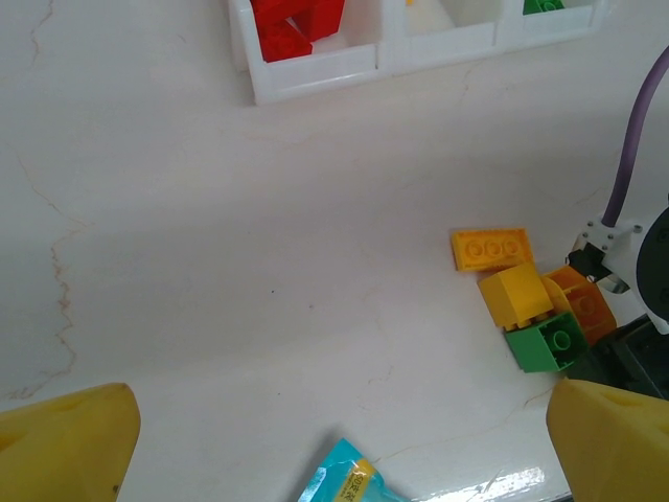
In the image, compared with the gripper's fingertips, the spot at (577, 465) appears lower.
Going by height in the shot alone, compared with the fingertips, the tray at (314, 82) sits higher.
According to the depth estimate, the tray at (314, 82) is 32 cm from the camera.
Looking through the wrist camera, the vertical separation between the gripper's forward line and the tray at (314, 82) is 5 cm up.
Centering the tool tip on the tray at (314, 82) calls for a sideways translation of 2 cm left.
